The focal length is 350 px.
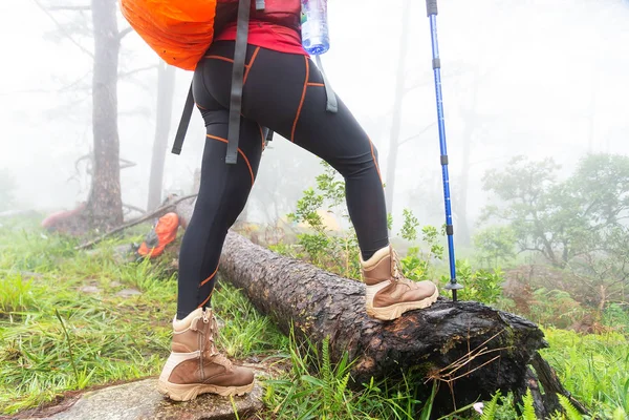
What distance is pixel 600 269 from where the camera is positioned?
21.3 ft

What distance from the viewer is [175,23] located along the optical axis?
3.58 ft

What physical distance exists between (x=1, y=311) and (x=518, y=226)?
10224 millimetres

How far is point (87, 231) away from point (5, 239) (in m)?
1.65

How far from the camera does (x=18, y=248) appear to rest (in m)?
5.72

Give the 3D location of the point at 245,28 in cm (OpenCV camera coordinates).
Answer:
(-24, -62, 121)

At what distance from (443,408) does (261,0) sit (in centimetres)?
177

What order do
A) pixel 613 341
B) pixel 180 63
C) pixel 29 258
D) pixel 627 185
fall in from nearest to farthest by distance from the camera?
pixel 180 63 < pixel 613 341 < pixel 29 258 < pixel 627 185

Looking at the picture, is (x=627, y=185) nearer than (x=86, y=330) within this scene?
No

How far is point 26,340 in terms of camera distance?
2281mm

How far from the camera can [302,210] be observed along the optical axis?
363 cm

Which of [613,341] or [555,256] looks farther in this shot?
[555,256]

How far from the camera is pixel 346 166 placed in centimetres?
142

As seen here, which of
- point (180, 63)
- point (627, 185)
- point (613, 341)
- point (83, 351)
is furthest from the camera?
point (627, 185)

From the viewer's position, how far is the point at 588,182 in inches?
349

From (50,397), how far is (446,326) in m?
1.71

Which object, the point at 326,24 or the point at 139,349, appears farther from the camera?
the point at 139,349

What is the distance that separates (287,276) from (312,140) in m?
1.23

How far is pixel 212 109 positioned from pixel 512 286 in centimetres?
617

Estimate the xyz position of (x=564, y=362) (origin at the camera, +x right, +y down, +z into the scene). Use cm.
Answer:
(144, 88, 203)

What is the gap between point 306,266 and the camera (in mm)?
2467

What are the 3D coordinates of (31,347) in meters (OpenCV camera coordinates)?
(-1.78, 0.86, 2.23)

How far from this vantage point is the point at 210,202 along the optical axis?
139cm
